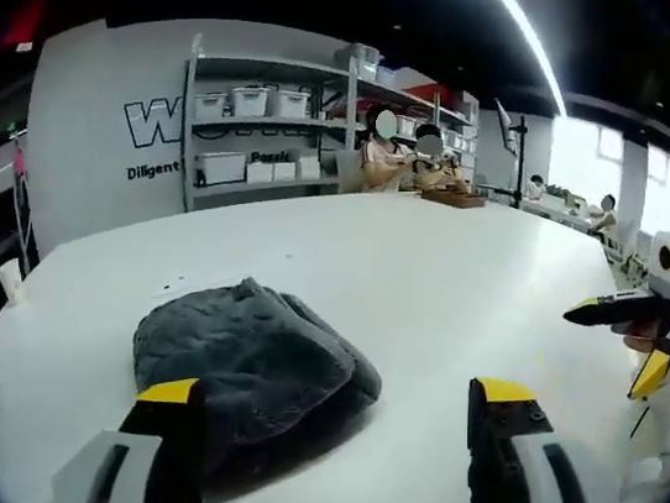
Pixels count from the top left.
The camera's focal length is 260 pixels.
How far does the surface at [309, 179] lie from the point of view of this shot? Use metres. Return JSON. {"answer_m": 2.463}
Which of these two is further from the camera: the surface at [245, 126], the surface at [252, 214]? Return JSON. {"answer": "surface at [245, 126]"}
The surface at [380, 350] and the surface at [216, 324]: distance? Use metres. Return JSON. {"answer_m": 0.164}
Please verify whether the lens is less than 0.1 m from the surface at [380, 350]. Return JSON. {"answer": false}
